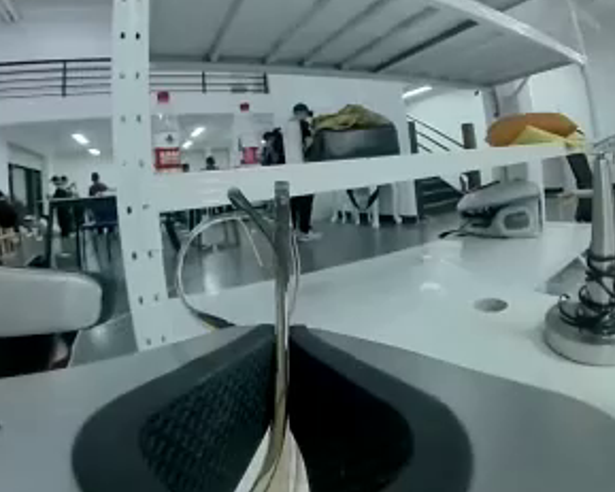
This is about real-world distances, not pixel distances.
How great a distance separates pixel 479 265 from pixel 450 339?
2.496 feet

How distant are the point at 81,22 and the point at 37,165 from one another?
2.943m

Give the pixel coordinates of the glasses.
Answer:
(281,324)

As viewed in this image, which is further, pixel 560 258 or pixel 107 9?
pixel 107 9

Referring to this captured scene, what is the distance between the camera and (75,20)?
4123 millimetres

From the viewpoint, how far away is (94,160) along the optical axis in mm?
5203

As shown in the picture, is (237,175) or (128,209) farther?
(237,175)

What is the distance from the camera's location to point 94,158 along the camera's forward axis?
5.191 meters

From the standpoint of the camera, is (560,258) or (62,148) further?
(62,148)

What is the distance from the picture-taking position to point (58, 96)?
14.577 ft

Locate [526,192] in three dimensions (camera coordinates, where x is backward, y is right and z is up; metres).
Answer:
(-1.274, 0.973, 0.190)

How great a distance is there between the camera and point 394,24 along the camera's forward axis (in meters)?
0.776

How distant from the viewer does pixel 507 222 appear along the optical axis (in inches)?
52.69

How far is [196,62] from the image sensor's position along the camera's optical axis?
2.872 feet

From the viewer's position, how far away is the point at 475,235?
4.866 ft

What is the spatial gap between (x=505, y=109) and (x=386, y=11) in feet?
4.417

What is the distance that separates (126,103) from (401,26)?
2.720 ft

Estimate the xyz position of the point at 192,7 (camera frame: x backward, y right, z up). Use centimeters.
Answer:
(-56.9, -26.5, 53.2)
